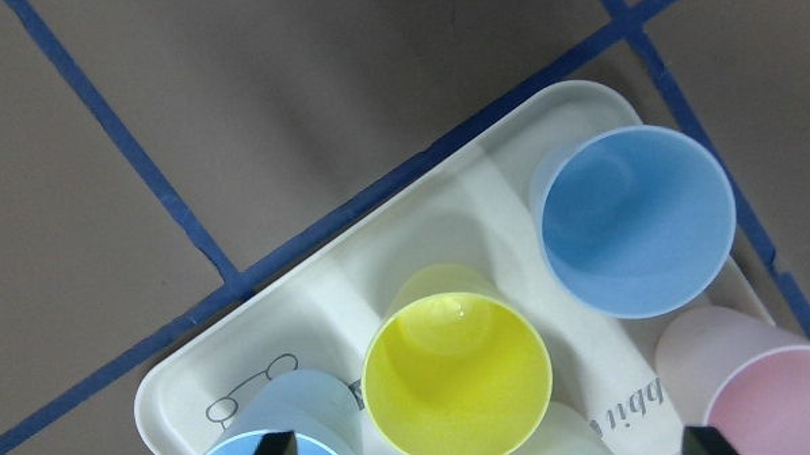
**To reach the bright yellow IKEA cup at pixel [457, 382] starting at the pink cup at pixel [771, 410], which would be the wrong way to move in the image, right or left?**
right

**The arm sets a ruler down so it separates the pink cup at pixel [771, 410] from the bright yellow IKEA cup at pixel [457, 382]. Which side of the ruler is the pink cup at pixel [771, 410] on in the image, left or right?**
right

